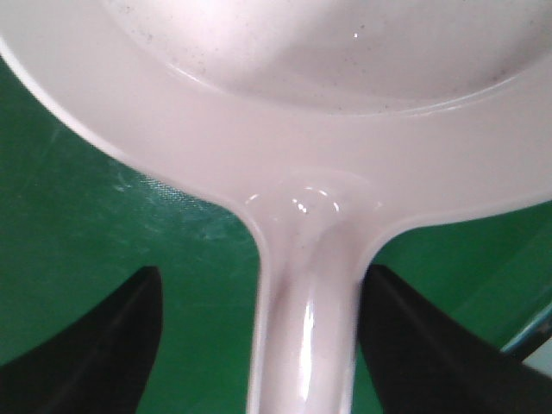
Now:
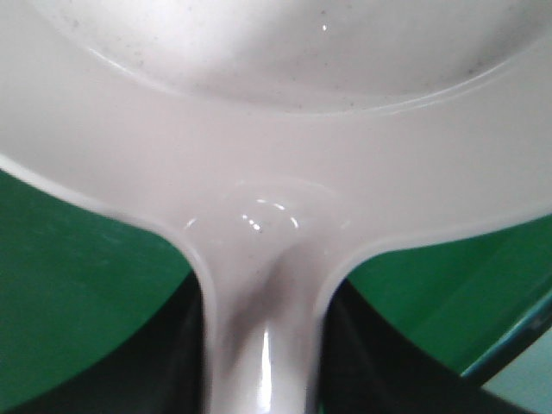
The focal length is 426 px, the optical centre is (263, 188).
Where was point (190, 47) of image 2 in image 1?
[233, 57]
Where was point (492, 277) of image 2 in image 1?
[503, 278]
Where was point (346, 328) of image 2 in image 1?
on the gripper
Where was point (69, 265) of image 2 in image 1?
[114, 249]
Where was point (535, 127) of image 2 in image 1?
[537, 134]
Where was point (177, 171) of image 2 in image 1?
[221, 162]
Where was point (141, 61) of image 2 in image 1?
[191, 69]
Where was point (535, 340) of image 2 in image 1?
[544, 340]
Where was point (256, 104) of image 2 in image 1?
[289, 109]
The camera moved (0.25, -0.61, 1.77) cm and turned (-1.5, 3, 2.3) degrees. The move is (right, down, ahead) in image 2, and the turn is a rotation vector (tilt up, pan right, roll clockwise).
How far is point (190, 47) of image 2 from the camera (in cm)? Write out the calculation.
Same point in image 1: (233, 57)
Lens distortion: small
Corrected for the turn = (233, 57) rotated by (1.5, -3, -2.3) degrees = (205, 46)
Shift in x = 205 − 190 = 15 px
Pixels from centre = 205 − 263 = -58 px
Depth = (focal length × move right − pixels from centre × move ahead) / shift = (426 × 0.25 − (-58) × 1.77) / 15 = (106.5 − (-102.66)) / 15 = 209.16 / 15 = 13.9 cm
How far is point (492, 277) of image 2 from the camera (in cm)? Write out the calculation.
Same point in image 1: (503, 278)
Lens distortion: small
Corrected for the turn = (503, 278) rotated by (1.5, -3, -2.3) degrees = (476, 255)
Shift in y = 255 − 277 = -22 px
Pixels from centre = 255 − 188 = 67 px
Depth = (focal length × move down − pixels from centre × move ahead) / shift = (426 × (-0.61) − 67 × 1.77) / (-22) = (-259.86 − 118.59) / (-22) = -378.45 / (-22) = 17.2 cm
